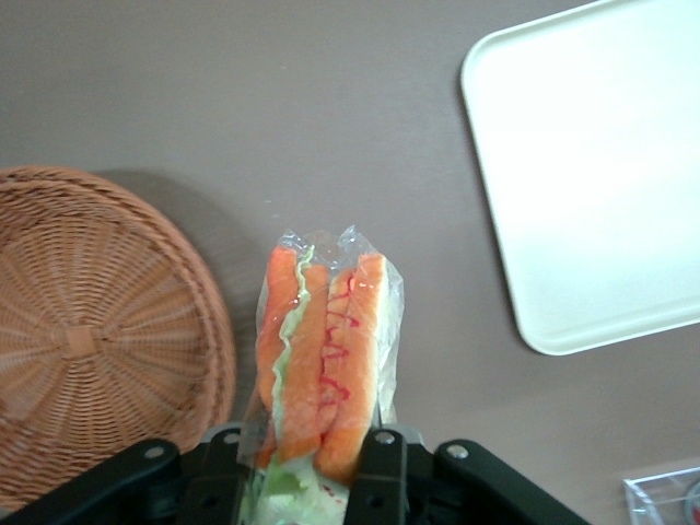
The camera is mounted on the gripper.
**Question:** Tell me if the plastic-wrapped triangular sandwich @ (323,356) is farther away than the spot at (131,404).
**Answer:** no

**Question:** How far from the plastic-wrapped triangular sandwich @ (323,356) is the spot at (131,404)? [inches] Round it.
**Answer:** 13 in

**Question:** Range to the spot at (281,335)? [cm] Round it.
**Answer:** 13 cm

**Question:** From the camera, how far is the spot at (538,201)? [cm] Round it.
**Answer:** 35 cm

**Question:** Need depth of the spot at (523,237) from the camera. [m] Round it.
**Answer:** 0.35 m

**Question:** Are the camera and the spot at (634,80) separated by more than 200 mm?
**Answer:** yes

